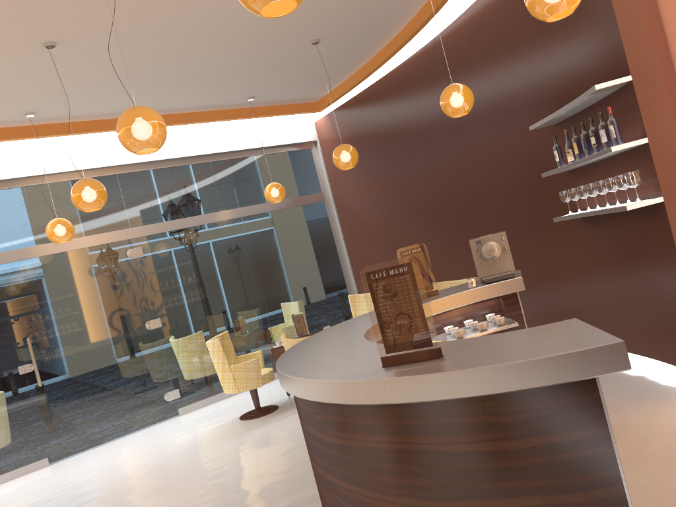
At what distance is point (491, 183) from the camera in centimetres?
667

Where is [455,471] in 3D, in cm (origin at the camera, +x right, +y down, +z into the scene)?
(43, 79, 212)

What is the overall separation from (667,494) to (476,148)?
4.52 meters

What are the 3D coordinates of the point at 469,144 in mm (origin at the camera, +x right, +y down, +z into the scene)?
(1544, -1273, 6862)

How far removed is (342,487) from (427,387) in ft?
2.72

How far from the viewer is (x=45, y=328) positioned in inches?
285

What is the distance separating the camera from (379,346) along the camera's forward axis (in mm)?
2388

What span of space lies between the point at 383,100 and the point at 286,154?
2011 millimetres

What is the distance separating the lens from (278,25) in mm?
5968

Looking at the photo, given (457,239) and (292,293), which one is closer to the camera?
(457,239)

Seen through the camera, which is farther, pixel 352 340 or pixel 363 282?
pixel 352 340

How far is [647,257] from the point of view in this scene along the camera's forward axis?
4498mm

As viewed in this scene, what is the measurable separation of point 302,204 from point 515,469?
769 centimetres

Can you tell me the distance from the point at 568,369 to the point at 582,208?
12.5 ft

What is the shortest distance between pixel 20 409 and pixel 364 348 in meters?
5.79

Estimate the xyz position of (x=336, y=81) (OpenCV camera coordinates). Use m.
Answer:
(-0.02, -2.47, 8.42)

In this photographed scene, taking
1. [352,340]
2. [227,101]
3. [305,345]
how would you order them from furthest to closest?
[227,101]
[305,345]
[352,340]

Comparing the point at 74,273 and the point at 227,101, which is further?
the point at 227,101

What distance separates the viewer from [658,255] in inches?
170

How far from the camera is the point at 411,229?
27.1 ft

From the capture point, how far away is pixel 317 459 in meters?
2.81

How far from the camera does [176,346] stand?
8063 millimetres

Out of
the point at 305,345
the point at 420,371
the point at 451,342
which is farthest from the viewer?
the point at 305,345
